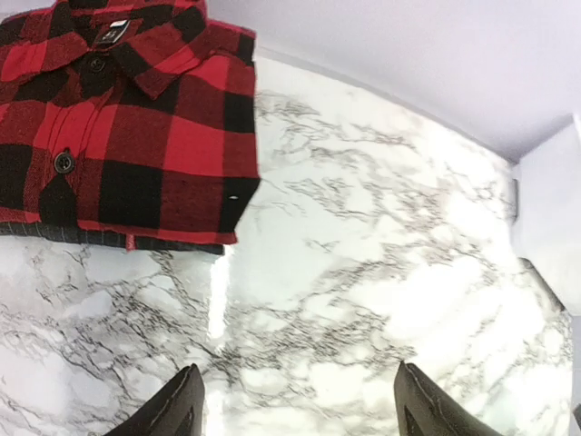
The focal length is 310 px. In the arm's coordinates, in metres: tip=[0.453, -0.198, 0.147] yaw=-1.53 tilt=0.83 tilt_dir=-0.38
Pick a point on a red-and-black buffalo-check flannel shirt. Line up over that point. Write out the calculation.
Red-and-black buffalo-check flannel shirt: pixel (128, 138)
Spot straight below the gripper: (224, 347)
Gap right in the picture ≈ -0.079 m
Gap up in the picture ≈ 0.121 m
Picture right, in the arm's axes = (cos(yaw), sin(yaw)) = (cos(-1.53), sin(-1.53)) = (0.041, -0.999)
Picture up, in the arm's axes = (-sin(yaw), cos(yaw)) = (0.999, 0.041)
Move = gap right × picture right + gap up × picture up = -0.079 × (0.041, -0.999) + 0.121 × (0.999, 0.041) = (0.118, 0.084) m
Target = tip + move = (0.453, -0.198) + (0.118, 0.084) = (0.571, -0.114) m
Distance to move = √(0.118² + 0.084²) = 0.145 m
Lined up to begin with (within 0.02 m)? 0.145 ≥ 0.02, so no
